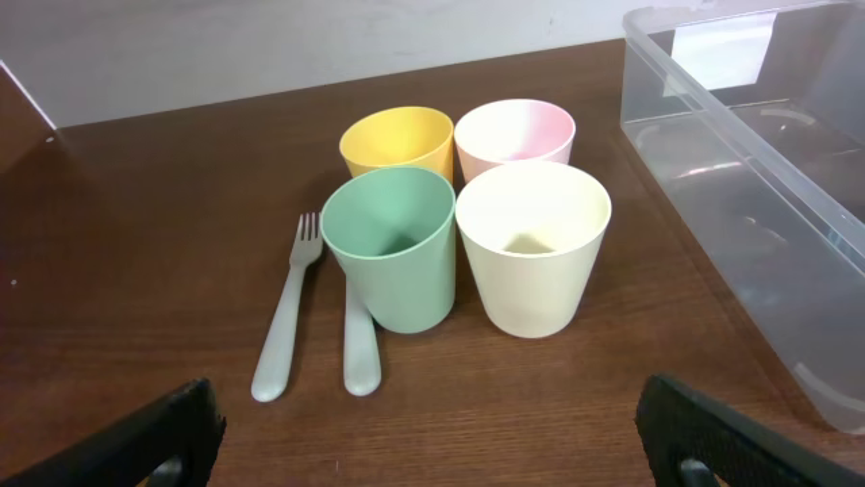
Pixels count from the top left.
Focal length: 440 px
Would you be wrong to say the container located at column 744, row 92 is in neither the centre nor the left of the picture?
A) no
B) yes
A) no
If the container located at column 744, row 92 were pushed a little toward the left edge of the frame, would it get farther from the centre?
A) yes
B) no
B) no
